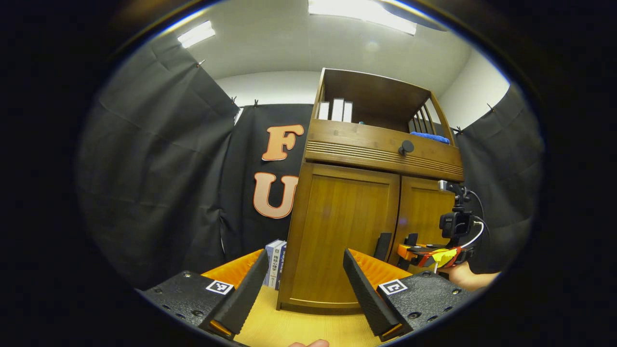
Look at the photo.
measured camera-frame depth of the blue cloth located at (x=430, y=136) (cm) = 39.8
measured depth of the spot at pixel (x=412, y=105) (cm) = 64.1
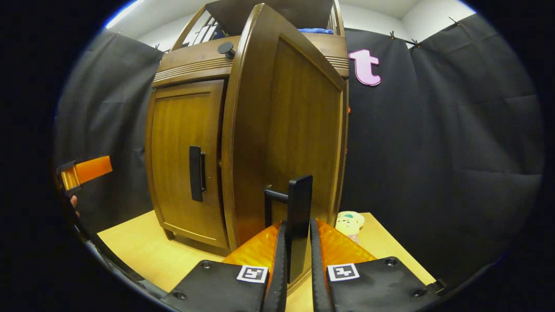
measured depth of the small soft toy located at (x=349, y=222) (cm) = 58.7
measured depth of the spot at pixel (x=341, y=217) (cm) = 63.6
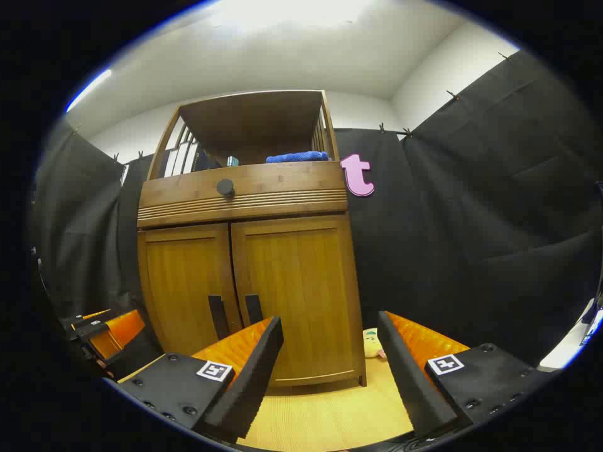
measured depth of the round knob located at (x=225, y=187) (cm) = 42.9
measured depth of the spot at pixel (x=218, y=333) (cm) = 36.4
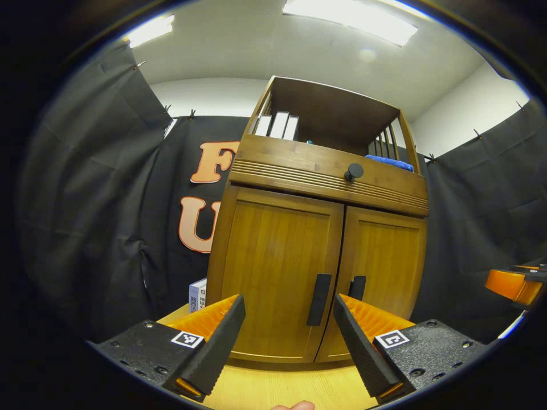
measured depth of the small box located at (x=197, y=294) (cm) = 50.2
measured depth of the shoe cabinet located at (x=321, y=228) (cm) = 38.1
